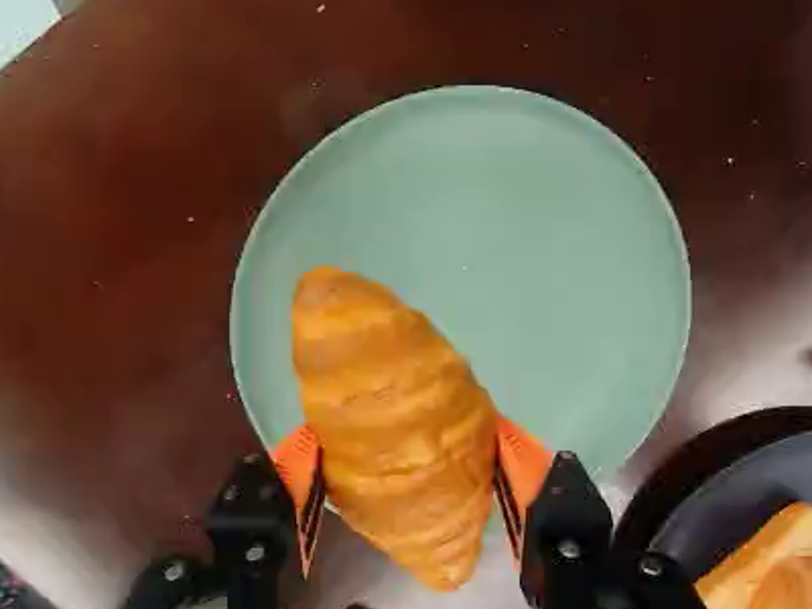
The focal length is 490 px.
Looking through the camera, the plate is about 275 millimetres away.
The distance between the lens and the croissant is 152 millimetres.
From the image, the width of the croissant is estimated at 59 millimetres.
